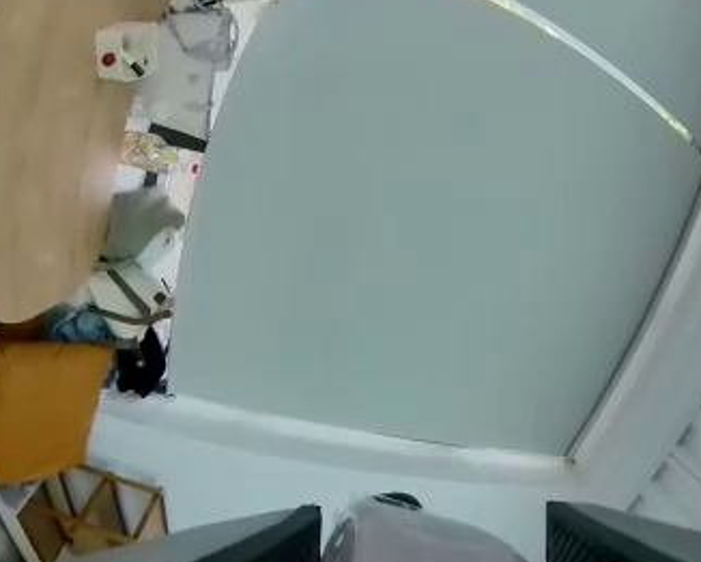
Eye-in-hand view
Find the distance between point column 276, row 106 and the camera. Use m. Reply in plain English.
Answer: Point column 276, row 106 sits 1.091 m from the camera.
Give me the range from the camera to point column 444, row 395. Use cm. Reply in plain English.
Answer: The estimated depth of point column 444, row 395 from the camera is 126.3 cm.
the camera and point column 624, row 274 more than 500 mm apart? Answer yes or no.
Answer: yes
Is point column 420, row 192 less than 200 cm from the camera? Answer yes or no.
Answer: yes
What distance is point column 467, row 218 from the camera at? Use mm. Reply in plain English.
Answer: Point column 467, row 218 appears at a camera distance of 1140 mm.
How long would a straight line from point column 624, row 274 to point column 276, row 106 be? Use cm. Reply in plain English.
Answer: The distance of point column 624, row 274 from point column 276, row 106 is about 158.0 cm.
